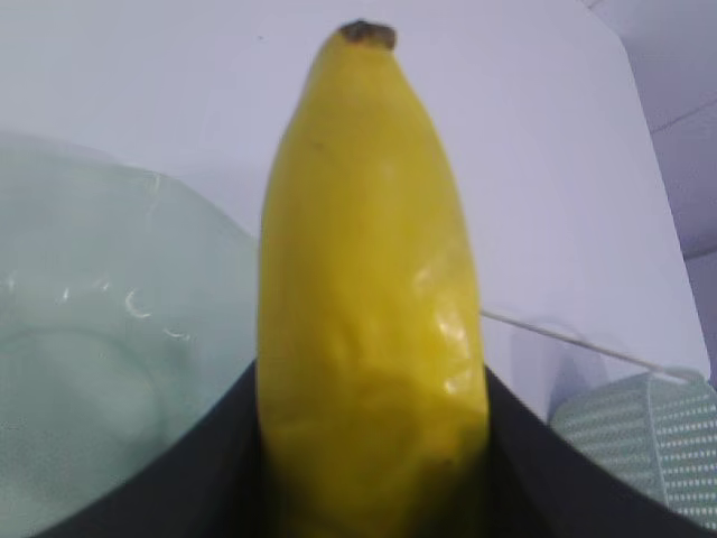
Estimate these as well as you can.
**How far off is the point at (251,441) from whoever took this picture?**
approximately 8.8 cm

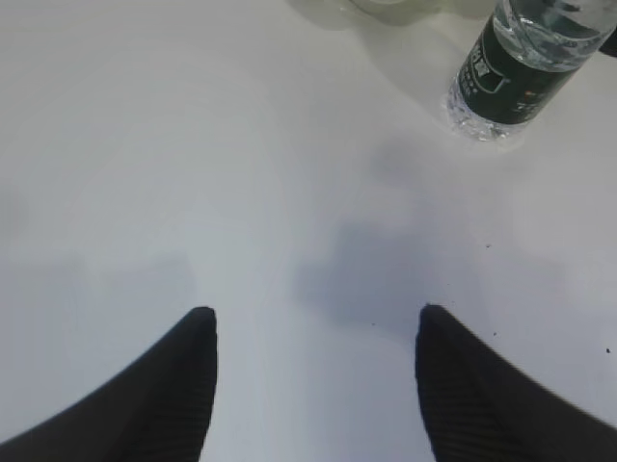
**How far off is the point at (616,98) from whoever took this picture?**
approximately 36.3 cm

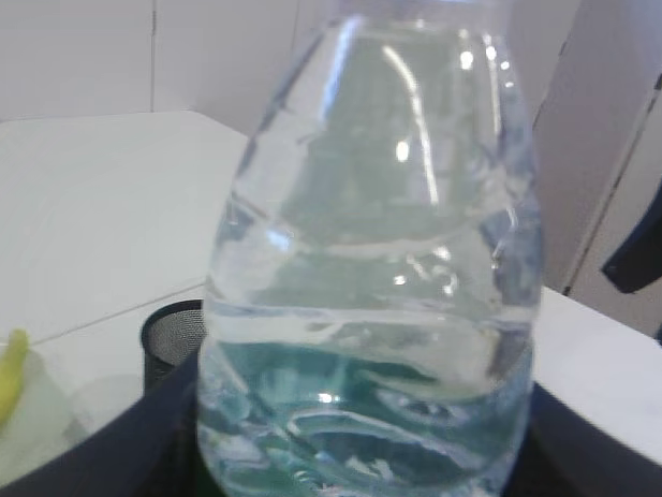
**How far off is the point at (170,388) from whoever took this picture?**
approximately 9.4 cm

